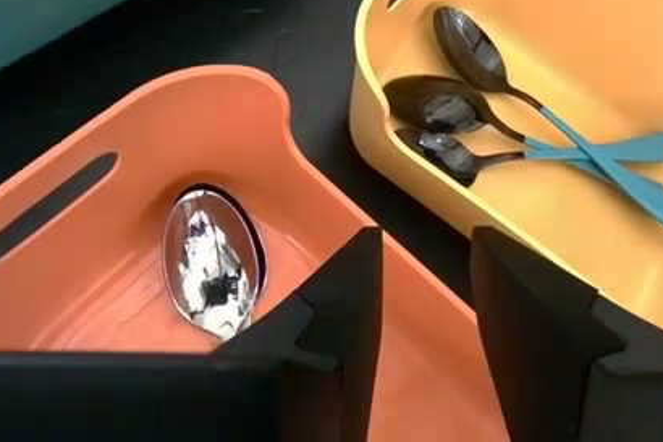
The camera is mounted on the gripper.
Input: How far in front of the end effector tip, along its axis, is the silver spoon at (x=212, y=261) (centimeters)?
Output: Roughly 7 cm.
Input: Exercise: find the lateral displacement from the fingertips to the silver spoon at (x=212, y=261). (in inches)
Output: Left: 3 in.
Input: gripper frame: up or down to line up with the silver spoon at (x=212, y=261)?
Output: Down.
